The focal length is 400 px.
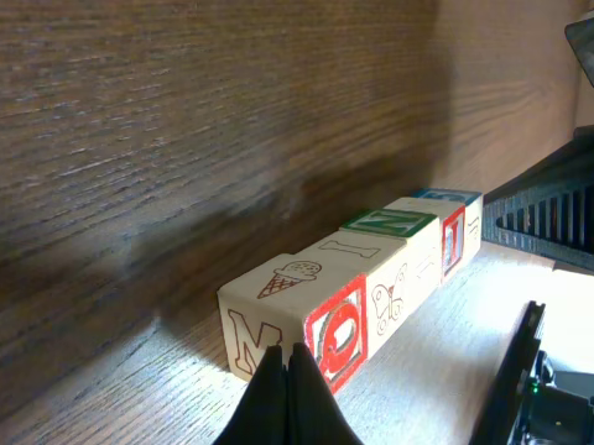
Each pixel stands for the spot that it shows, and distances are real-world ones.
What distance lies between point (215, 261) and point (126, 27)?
0.060 meters

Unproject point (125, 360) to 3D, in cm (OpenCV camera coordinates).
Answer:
(-4.0, 3.2, 9.2)

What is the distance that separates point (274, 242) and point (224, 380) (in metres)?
0.044

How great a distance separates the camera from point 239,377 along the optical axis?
11.9cm

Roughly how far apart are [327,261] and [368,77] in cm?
8.0

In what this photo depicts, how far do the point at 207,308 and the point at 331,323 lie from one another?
0.034 meters

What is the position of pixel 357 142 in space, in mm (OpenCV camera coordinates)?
(23, -31, 158)

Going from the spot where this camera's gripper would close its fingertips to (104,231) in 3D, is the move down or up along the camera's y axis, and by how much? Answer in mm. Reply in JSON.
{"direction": "up", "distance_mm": 32}

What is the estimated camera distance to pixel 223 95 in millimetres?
105

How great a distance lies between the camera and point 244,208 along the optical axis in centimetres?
11.6

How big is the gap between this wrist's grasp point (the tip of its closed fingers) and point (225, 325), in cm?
2.6

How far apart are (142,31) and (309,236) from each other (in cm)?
8.2

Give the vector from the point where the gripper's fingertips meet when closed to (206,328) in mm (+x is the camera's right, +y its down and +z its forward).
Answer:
(-23, -5, 15)

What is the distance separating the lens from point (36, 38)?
0.070m

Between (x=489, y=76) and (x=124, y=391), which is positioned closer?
(x=124, y=391)

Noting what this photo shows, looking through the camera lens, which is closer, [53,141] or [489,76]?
[53,141]

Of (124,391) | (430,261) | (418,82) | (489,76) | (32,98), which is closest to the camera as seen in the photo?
(32,98)

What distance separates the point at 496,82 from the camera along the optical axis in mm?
300

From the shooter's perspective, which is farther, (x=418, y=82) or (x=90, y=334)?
(x=418, y=82)

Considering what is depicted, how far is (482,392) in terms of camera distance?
40.7 centimetres

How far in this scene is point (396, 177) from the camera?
18.9 cm

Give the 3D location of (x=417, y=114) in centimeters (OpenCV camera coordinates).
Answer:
(5.9, -5.3, 19.9)

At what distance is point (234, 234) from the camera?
114 mm

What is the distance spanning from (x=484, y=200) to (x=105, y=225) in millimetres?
193

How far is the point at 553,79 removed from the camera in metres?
0.493

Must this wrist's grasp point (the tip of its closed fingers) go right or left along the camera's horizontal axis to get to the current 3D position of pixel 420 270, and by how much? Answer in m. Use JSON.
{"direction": "right", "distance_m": 0.047}

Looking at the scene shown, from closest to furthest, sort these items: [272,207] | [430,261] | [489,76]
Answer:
1. [272,207]
2. [430,261]
3. [489,76]
